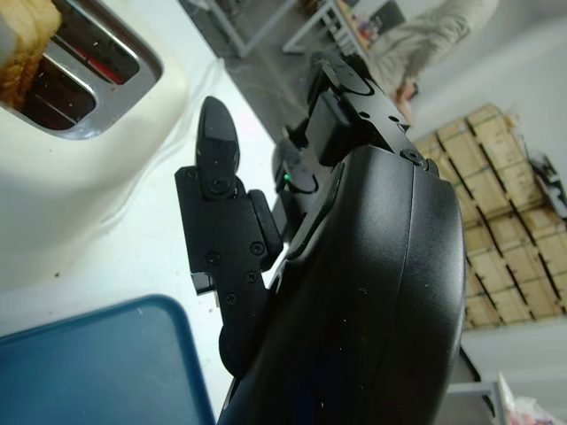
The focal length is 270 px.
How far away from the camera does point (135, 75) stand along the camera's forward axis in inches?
5.68

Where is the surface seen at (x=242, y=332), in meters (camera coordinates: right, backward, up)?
(-0.009, -0.067, -0.031)

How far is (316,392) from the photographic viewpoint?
0.164 ft

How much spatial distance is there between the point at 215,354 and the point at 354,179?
28.8 cm

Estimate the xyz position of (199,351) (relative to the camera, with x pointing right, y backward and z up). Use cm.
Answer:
(-8.0, -27.7, -14.8)

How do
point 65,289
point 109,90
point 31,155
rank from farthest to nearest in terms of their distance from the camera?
1. point 65,289
2. point 109,90
3. point 31,155

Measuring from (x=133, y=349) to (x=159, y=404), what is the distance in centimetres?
5.3

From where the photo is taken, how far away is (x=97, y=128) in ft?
0.358

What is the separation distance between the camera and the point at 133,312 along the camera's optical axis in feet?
0.791

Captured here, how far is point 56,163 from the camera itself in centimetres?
9.2

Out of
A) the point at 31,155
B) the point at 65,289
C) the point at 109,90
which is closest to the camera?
the point at 31,155

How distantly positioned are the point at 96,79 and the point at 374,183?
13.7cm

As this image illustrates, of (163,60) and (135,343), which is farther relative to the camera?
(135,343)

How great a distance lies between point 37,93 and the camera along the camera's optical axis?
125 mm

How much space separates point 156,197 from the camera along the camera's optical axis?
30.6 centimetres

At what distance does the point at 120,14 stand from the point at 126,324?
9.11 inches

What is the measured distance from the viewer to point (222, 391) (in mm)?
278

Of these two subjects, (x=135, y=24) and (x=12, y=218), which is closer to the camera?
(x=12, y=218)

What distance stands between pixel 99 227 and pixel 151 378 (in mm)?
143

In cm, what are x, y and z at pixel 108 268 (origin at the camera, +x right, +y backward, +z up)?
(-15.3, -24.2, -5.4)

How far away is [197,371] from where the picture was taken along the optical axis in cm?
25.7

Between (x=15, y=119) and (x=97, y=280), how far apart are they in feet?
0.610

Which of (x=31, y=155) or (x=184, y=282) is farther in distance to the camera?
(x=184, y=282)
